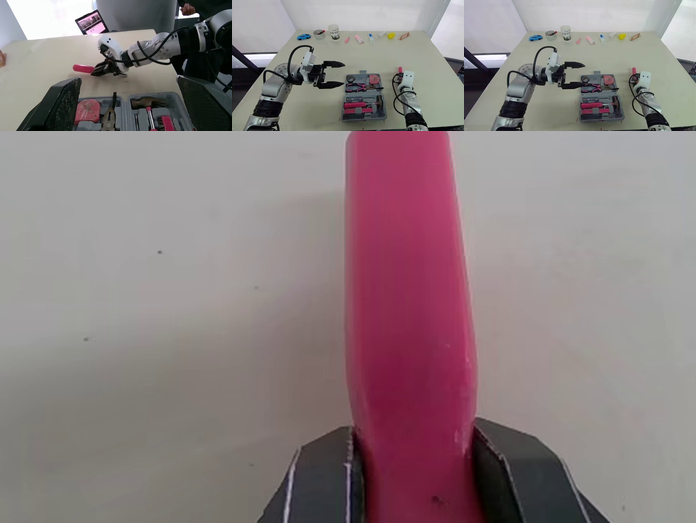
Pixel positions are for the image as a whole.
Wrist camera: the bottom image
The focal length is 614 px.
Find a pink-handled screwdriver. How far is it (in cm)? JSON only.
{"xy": [407, 312], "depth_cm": 9.5}
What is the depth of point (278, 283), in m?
0.127
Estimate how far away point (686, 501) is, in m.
0.099
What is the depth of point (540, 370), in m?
0.112
